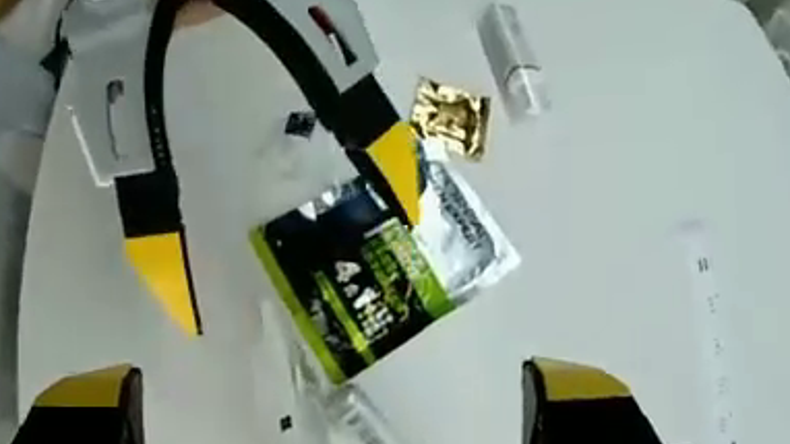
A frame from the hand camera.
Determine whether the small gold foil packet near <449, 114> is narrower than 8 centimetres. Return JSON.
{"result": true}
